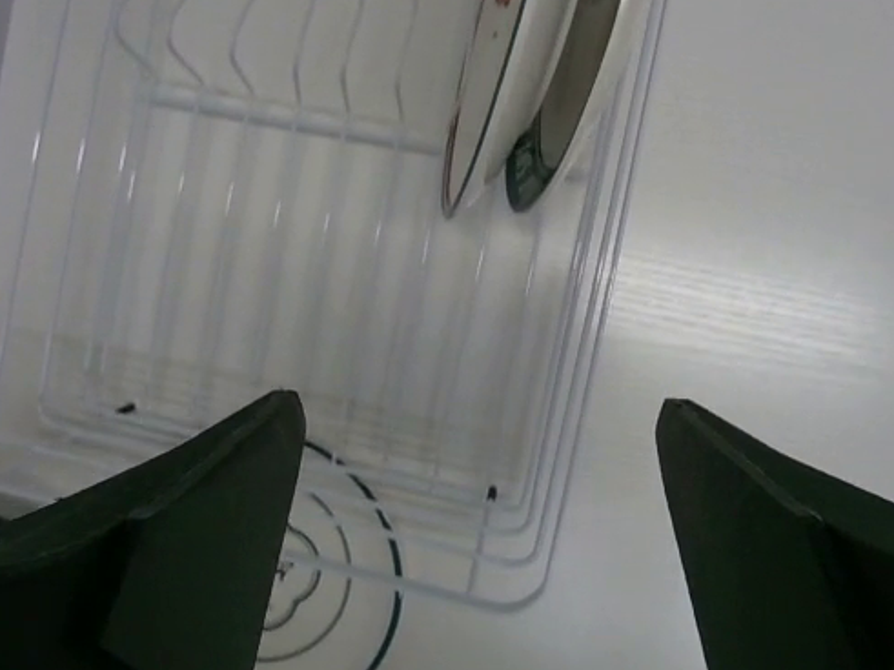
What is the depth value of the rack @ (x=221, y=228), in centimeters? Just the number.
43.8
sideways offset the rack @ (x=221, y=228) vs gripper
I need it in centimeters. Just the number. Use signs: + is right.
-15.9
